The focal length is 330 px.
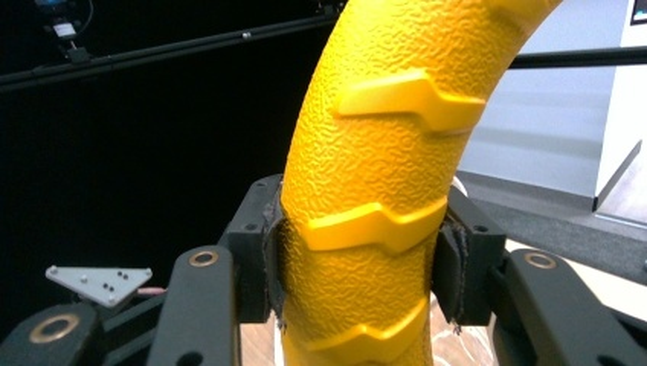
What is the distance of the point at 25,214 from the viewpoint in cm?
92.3

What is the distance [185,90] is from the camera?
3.690 feet

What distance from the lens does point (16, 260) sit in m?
0.931

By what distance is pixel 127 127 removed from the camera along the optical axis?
1.043 m

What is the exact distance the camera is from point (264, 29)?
119.7 cm

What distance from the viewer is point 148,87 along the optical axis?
105.8cm

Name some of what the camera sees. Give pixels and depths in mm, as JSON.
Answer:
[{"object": "bumpy yellow skin", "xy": [366, 229], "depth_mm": 69}]

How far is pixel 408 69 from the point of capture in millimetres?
61

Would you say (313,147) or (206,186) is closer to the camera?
(313,147)

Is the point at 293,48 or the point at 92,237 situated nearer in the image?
the point at 92,237

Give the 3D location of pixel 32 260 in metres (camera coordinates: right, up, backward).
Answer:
(-0.842, -0.225, -0.955)

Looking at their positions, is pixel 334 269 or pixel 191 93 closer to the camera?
pixel 334 269

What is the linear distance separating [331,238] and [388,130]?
0.025m

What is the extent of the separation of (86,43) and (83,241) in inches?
23.34

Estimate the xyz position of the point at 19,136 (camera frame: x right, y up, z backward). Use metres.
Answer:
(-0.816, 0.124, -0.885)

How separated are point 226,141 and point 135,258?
1.704 ft

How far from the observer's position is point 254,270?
7.4 centimetres

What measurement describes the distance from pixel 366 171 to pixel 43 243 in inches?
48.52
